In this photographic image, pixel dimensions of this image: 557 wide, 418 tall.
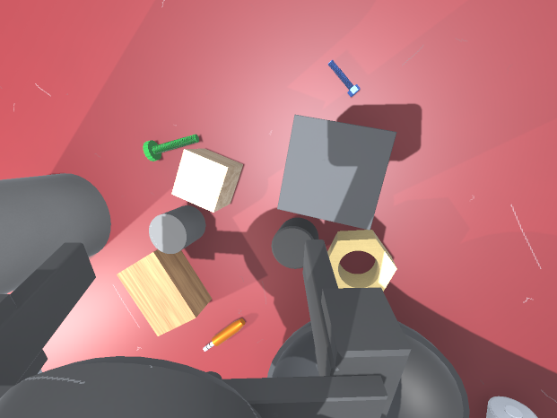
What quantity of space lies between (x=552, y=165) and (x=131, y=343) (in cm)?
33.3

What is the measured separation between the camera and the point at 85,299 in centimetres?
25.4

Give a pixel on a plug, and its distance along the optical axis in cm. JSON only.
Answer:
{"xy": [225, 334], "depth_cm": 22.2}

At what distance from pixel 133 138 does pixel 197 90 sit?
6.3 cm

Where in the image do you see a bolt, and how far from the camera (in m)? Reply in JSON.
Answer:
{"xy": [157, 150], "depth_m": 0.199}

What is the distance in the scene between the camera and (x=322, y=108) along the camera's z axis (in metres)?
0.180

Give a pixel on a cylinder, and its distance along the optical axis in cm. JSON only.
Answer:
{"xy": [292, 241], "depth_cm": 17.7}

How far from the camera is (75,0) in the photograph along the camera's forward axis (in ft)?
0.649

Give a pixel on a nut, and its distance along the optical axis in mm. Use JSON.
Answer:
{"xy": [368, 245], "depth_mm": 172}

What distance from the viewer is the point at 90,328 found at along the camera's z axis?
0.261 m

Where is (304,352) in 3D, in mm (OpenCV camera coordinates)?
(19, 105, 209)

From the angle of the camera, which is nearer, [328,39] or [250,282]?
[328,39]

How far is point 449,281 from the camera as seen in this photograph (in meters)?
0.187

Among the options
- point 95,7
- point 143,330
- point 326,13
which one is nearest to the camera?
point 326,13

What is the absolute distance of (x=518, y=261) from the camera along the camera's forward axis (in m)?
0.176

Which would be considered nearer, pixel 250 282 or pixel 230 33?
pixel 230 33

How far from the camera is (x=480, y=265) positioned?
0.181m

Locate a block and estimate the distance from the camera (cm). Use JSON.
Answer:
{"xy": [165, 290], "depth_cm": 20.2}

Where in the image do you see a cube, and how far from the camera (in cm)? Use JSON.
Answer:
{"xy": [206, 178], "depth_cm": 17.4}

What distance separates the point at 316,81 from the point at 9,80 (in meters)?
0.239

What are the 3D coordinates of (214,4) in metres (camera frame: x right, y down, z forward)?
(-0.040, -0.129, 0.180)

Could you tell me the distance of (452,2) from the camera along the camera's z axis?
15.5cm

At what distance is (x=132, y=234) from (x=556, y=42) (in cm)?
29.5
